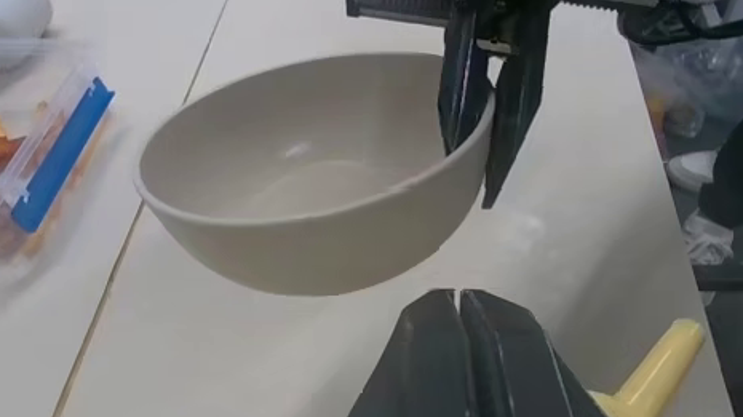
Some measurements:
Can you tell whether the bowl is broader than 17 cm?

no

